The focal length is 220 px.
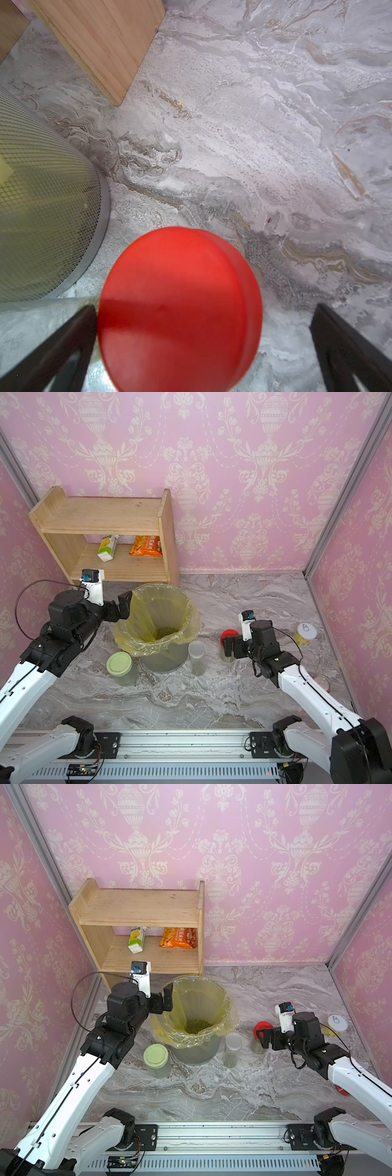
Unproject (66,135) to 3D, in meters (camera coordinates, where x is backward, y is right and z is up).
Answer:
(-0.354, -0.207, 0.090)

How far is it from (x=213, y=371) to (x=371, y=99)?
287 mm

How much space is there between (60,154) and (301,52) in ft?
1.03

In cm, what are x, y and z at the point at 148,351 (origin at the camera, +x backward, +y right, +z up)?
(-8.7, -1.8, -5.7)

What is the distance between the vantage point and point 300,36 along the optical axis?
29.0 cm

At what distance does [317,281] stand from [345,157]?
11.9 centimetres

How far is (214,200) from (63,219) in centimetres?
15.4

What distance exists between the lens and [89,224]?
0.25 metres

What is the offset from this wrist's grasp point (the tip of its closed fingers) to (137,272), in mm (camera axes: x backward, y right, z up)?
(-2, -28, 18)

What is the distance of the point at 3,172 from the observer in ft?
0.51

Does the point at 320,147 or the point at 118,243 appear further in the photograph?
the point at 118,243

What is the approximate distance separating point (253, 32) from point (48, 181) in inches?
12.83

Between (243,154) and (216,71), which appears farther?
(216,71)

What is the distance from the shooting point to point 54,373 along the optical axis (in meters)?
0.07

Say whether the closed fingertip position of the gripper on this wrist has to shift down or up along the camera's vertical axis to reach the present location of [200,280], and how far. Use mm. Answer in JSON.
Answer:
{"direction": "up", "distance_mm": 18}

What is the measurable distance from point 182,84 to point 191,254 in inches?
11.36

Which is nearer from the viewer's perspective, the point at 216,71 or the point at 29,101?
the point at 216,71

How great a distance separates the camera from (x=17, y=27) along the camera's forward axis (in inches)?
20.31

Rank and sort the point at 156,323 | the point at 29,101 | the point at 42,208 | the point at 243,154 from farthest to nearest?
the point at 29,101 > the point at 243,154 > the point at 42,208 > the point at 156,323

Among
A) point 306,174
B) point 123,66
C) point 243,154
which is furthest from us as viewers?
point 123,66

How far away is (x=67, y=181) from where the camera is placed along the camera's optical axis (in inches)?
8.91

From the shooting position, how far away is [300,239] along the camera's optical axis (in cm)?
20.7

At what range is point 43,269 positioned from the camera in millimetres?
213

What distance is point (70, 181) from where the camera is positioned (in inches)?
9.00

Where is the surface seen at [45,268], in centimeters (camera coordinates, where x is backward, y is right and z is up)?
(-21.4, -14.3, -6.4)

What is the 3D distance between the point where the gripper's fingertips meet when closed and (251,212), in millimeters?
148

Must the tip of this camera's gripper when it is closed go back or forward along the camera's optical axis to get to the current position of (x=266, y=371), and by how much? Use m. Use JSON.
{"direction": "forward", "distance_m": 0.085}
